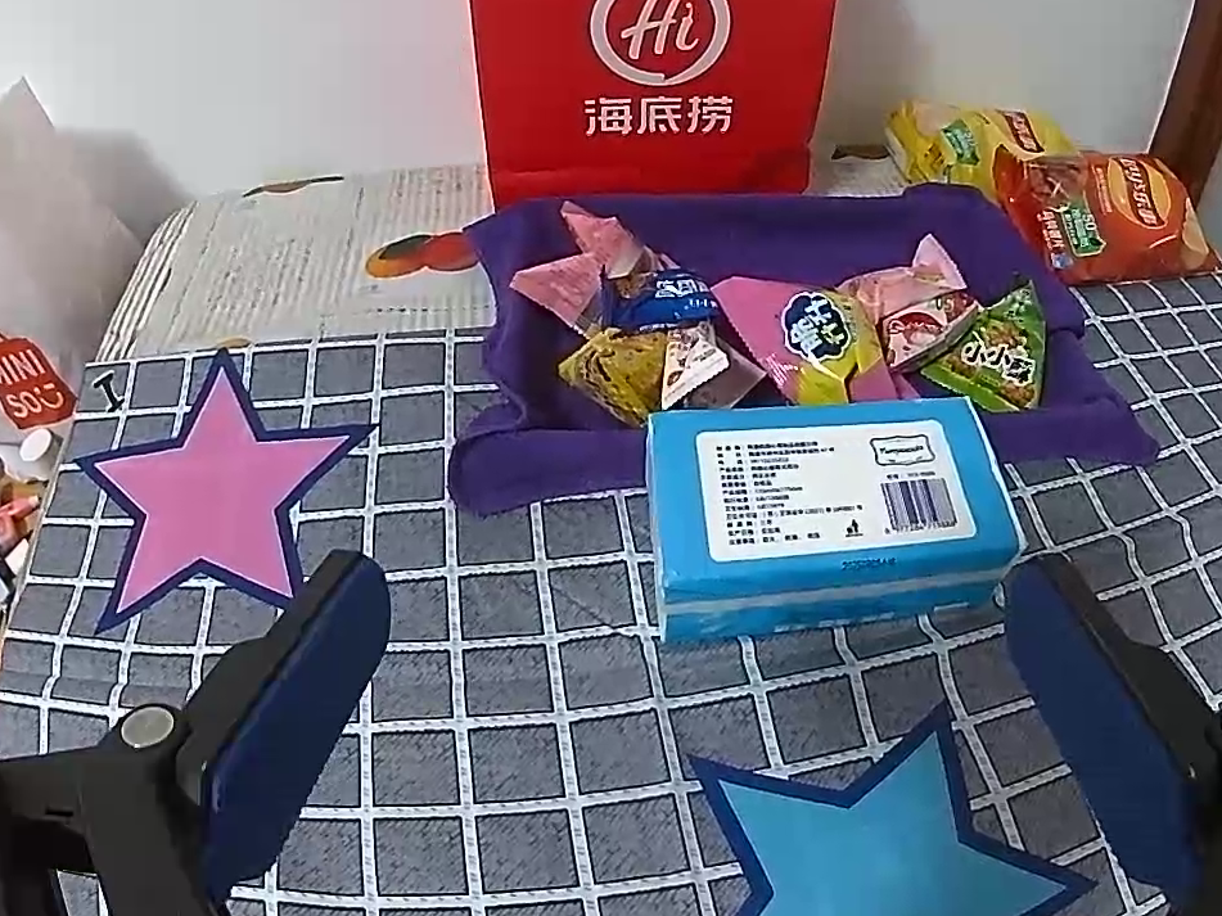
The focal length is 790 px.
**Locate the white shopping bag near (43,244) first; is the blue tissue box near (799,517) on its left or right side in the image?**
right

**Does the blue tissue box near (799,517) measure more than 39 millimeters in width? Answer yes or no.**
yes

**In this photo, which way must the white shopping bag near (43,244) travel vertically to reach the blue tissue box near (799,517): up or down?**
down

